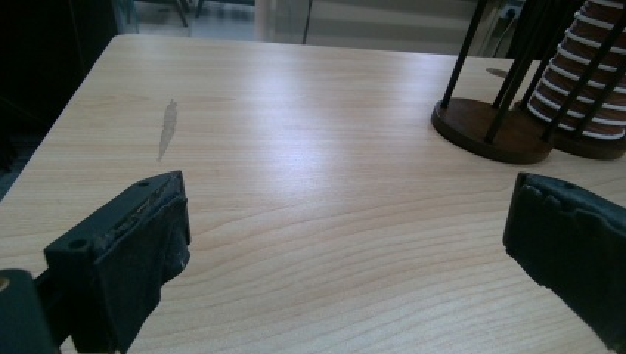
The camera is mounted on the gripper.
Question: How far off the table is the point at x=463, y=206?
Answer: about 0.000m

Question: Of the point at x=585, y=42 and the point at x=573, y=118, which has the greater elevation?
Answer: the point at x=585, y=42

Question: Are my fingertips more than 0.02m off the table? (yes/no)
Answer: yes

